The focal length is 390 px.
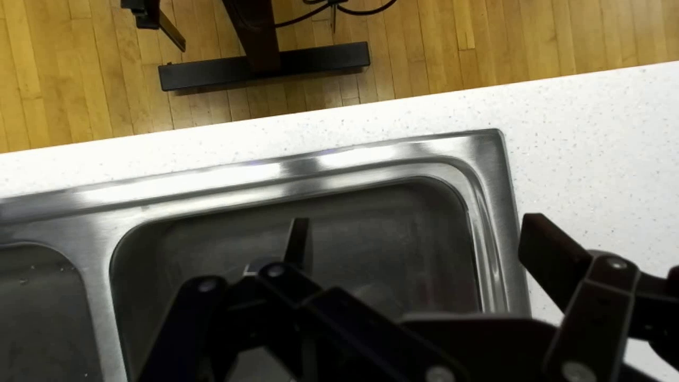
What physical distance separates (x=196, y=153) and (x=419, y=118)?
8.48 inches

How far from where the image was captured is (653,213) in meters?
0.441

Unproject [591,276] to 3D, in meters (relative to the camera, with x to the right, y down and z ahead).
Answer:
(0.071, 0.025, 0.111)

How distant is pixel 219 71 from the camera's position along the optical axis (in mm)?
1123

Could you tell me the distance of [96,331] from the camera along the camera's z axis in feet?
1.154

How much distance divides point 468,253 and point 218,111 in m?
1.026

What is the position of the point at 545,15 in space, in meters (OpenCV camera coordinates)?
(0.693, -0.599, 1.328)

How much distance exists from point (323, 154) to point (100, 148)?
0.196 m

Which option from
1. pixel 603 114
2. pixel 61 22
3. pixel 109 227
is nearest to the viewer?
pixel 109 227

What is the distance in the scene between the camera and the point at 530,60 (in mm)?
1331

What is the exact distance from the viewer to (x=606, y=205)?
1.421ft

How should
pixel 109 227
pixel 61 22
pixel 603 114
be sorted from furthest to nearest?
pixel 61 22, pixel 603 114, pixel 109 227

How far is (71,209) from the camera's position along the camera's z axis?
0.340 meters

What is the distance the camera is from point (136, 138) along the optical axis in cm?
34.5

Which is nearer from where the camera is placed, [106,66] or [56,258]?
[56,258]

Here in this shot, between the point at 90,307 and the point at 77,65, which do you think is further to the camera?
the point at 77,65

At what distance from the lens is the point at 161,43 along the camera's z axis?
3.903 ft

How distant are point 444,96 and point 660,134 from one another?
0.861 ft

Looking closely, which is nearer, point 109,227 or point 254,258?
point 109,227

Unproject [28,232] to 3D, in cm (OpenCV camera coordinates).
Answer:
(-27.2, 3.6, 33.9)

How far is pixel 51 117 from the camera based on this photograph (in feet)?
3.850

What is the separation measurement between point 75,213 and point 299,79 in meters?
0.976

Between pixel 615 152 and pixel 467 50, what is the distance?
3.205 feet
